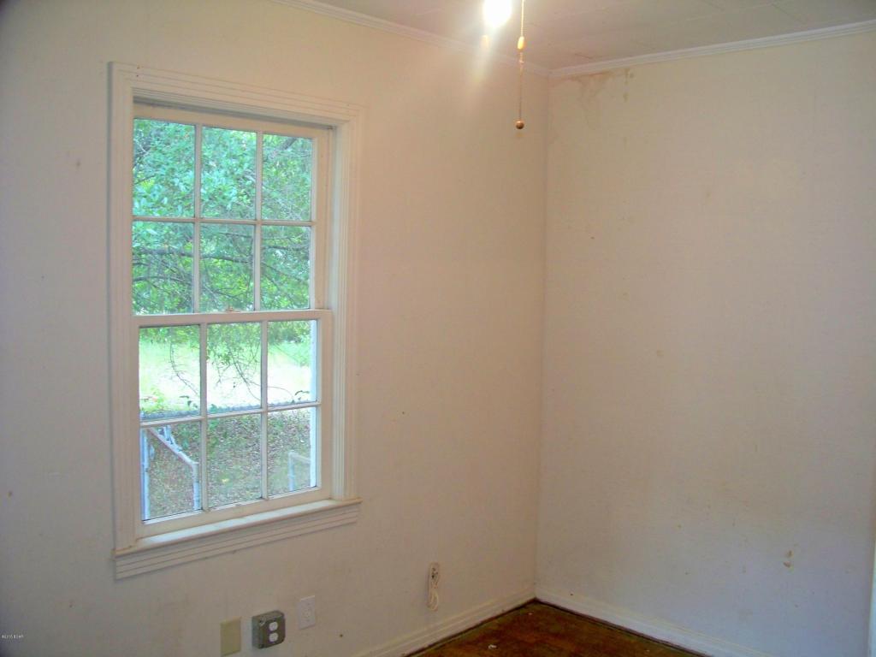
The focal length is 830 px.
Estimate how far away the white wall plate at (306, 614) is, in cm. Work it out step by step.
Endpoints: (307, 596), (306, 628)
True size ≈ 11.5 cm
Size in the image = √((307 - 306)² + (628 - 596)²) = 32 px
Depth = focal length × true size / size in the image = 830 × 11.5 / 32 = 298.3 cm
